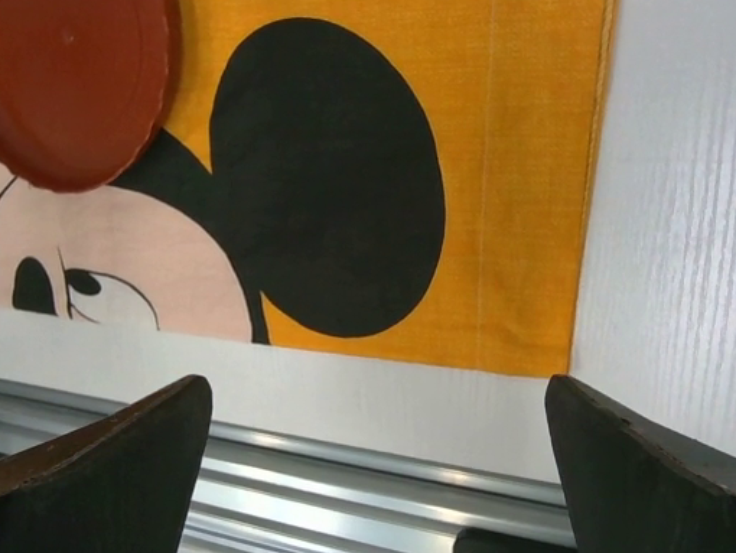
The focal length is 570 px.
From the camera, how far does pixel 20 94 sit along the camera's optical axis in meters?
0.359

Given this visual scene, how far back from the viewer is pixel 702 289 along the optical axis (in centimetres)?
24.7

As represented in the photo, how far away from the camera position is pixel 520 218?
266mm

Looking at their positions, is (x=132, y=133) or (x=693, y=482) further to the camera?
(x=132, y=133)

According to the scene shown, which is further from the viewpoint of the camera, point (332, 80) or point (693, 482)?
point (332, 80)

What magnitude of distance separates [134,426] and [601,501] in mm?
91

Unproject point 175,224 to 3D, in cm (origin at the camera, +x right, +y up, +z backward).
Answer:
(-11.4, 3.1, -34.2)

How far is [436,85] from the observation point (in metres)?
0.266

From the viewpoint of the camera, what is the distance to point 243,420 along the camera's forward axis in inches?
14.38

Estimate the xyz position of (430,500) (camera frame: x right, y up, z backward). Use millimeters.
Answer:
(37, -133, -329)

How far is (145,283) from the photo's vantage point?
363mm

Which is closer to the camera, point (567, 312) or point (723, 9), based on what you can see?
point (723, 9)

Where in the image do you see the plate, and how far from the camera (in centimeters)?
[59,57], 34.0 centimeters

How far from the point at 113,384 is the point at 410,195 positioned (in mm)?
260

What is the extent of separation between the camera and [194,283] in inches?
13.70

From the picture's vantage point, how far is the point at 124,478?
0.326ft

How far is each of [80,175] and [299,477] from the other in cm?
23.2

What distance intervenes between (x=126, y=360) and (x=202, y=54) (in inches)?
8.17
